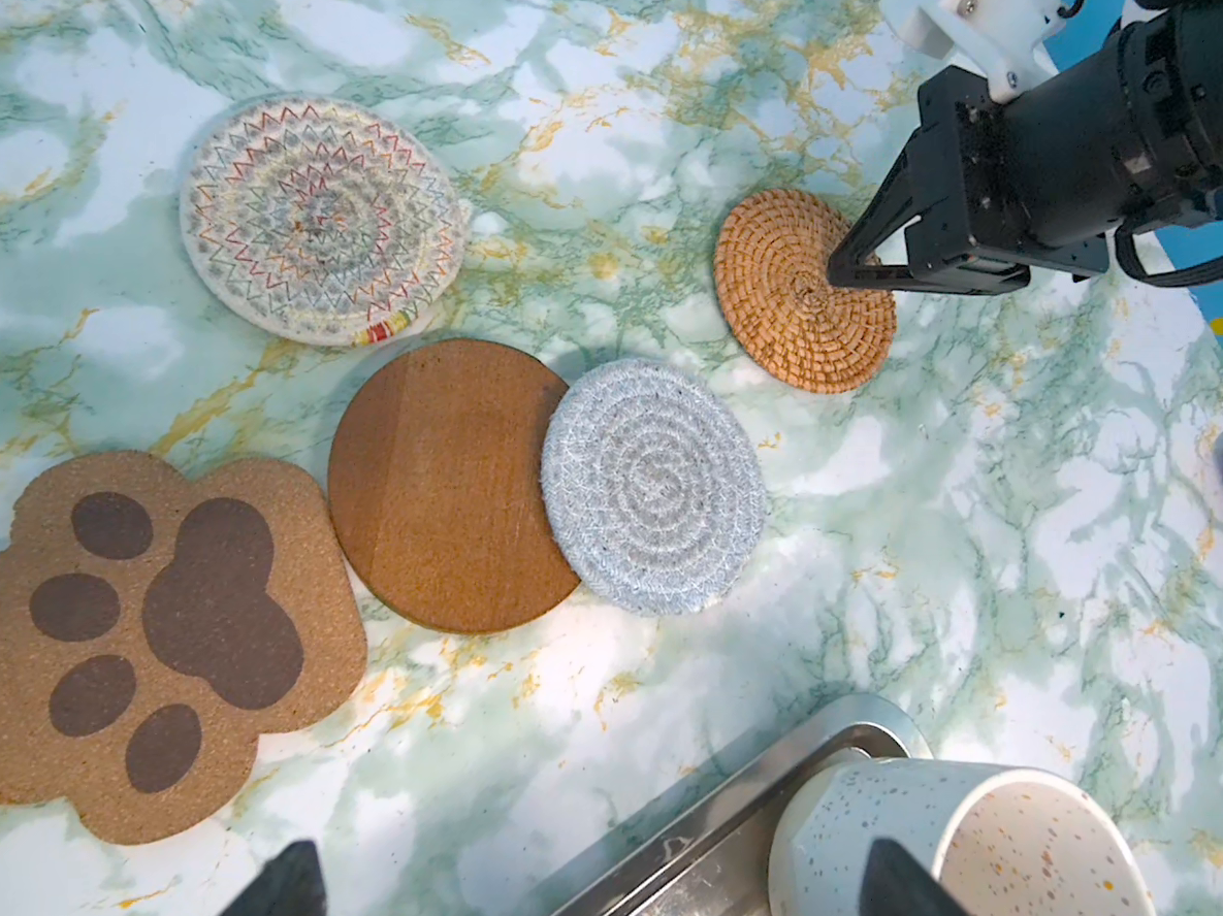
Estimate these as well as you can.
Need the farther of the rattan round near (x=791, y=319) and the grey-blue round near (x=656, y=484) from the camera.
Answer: Probably the rattan round.
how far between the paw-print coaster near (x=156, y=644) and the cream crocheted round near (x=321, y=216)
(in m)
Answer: 0.164 meters or so.
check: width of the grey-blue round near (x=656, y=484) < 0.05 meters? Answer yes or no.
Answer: no
